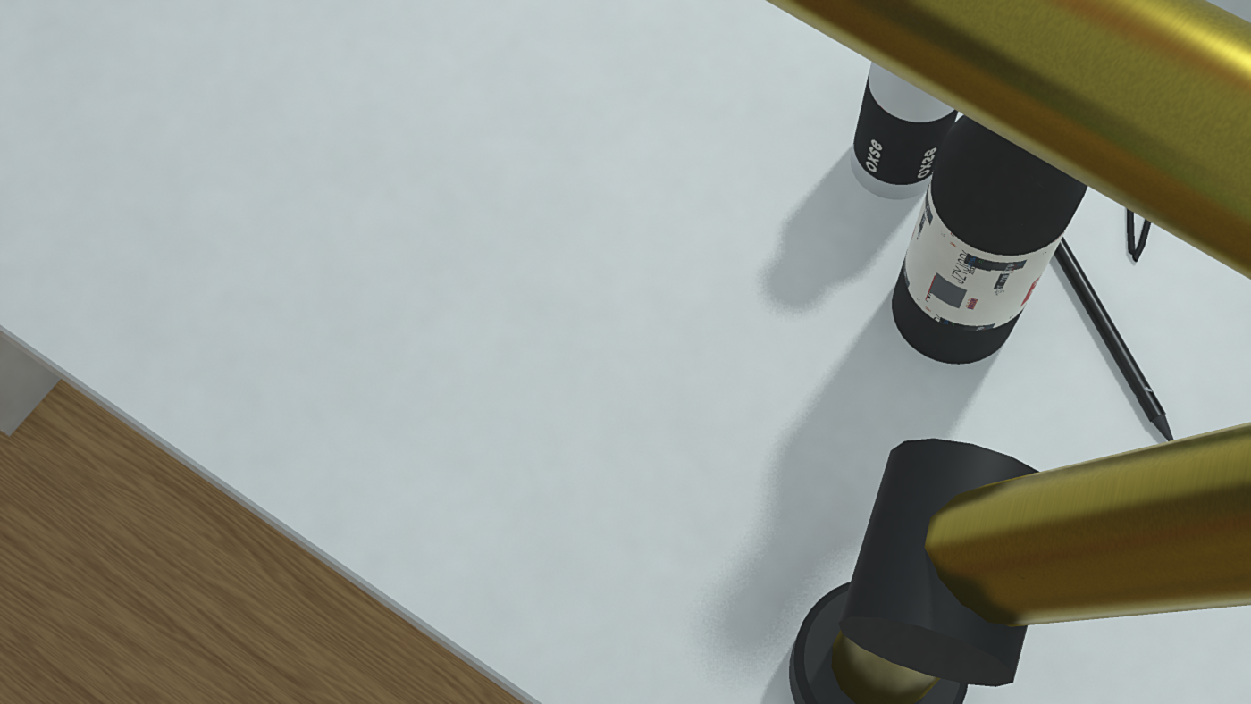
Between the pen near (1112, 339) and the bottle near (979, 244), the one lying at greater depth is the pen.
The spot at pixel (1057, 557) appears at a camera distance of thirty-nine centimetres.
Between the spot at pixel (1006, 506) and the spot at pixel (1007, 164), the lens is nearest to the spot at pixel (1006, 506).
